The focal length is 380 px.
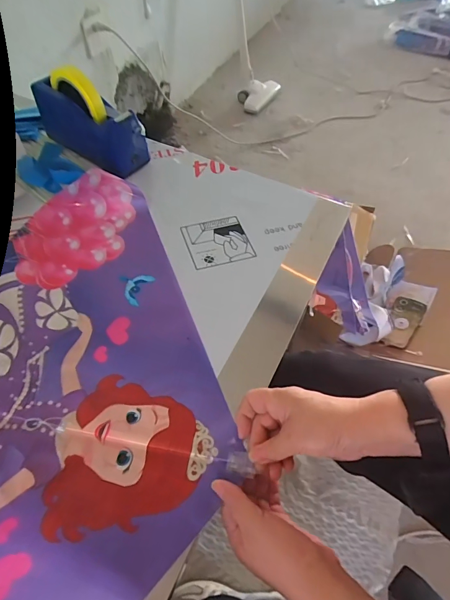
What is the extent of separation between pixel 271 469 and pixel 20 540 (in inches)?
9.44

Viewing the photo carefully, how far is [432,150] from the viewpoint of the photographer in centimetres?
142.9

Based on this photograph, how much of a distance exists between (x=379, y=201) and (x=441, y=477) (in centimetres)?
117.4

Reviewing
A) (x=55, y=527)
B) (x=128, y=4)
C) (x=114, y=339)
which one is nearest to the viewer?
(x=55, y=527)

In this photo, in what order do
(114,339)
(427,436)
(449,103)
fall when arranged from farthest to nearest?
(449,103)
(114,339)
(427,436)

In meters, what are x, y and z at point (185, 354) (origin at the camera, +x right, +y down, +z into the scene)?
(-0.048, 0.066, 0.468)

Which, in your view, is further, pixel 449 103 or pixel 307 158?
pixel 449 103

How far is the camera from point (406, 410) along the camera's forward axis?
332 millimetres

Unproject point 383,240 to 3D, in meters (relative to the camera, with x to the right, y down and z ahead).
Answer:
(0.531, -0.199, 1.284)

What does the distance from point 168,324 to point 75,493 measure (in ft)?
0.686

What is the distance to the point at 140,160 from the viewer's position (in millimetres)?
650

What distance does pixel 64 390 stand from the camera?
437 millimetres

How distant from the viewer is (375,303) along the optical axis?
1.006m

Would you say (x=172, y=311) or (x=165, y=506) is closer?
(x=165, y=506)

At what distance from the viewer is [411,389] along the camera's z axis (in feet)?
1.119

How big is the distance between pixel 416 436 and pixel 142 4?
1.350 meters

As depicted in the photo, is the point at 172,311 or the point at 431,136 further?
the point at 431,136

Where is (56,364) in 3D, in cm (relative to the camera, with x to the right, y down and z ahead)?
(-20.0, 7.6, 45.6)

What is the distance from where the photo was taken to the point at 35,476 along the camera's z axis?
387 millimetres

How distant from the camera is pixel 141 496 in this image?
37.6 cm

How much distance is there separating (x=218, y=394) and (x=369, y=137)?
1423 millimetres

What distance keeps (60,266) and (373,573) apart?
0.757 metres

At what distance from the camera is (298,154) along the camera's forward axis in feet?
4.692
